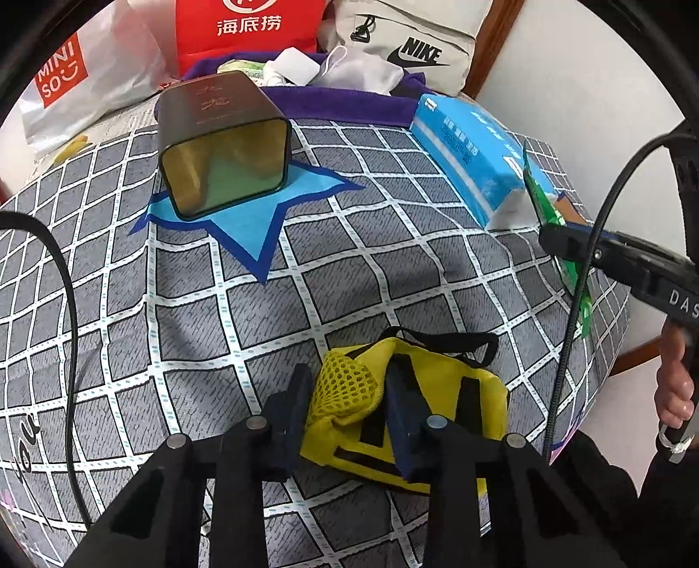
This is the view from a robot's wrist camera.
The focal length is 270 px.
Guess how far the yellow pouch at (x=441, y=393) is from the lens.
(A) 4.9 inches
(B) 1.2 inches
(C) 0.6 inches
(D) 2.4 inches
A
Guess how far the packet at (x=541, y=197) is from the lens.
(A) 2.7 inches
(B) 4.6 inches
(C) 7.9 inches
B
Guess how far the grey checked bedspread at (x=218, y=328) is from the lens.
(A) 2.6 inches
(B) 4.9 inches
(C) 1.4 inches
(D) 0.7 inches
B
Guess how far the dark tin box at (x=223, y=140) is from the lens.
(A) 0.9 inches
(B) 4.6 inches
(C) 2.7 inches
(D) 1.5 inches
B
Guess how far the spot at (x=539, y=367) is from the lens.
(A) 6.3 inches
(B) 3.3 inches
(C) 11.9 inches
A
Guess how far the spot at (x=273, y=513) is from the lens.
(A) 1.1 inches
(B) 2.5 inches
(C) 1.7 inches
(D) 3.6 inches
D
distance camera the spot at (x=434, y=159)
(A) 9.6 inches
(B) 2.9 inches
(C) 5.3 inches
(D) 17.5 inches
A
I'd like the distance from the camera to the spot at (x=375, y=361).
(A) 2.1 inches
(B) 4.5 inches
B
